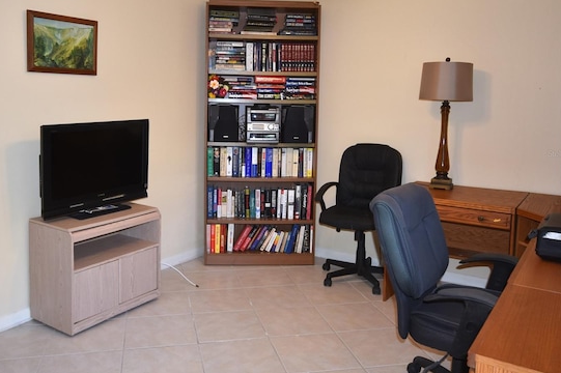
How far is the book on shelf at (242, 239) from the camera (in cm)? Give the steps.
Opposite edges: (250, 225), (235, 251)
Physical size ≈ 26.0 cm
Apparent size = sqrt((250 - 235)^2 + (251 - 225)^2) = 30 px
Focal length ≈ 490 px
Depth = focal length * physical size / apparent size = 490 * 26.0 / 30 = 424.7 cm
